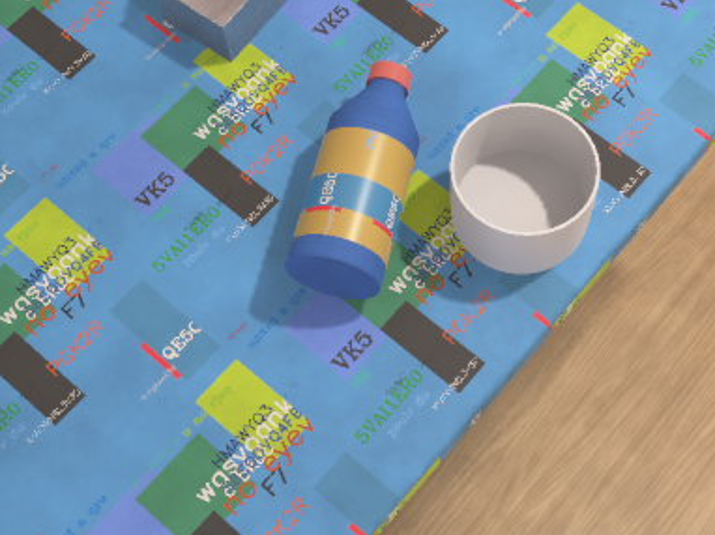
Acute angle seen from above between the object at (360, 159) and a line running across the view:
76°
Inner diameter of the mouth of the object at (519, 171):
9.1 centimeters
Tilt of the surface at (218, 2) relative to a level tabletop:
0°
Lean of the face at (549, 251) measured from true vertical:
1°
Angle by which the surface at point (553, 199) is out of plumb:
90°
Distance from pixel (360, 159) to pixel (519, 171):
12.2 centimeters
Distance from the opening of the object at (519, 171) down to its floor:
5.9 centimeters
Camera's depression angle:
66°
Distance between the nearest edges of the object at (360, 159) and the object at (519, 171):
2.7 centimeters
